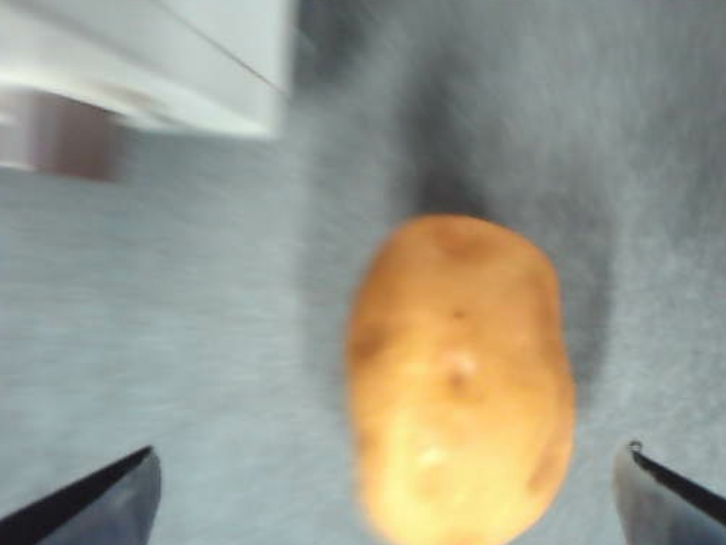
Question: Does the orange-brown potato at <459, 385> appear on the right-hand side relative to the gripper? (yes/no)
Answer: yes

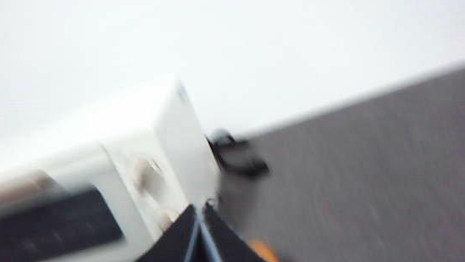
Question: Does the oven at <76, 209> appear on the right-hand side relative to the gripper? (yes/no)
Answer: no

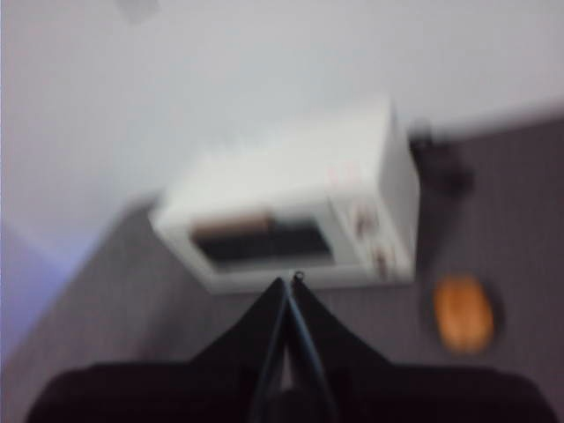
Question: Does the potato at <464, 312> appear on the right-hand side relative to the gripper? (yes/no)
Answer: yes

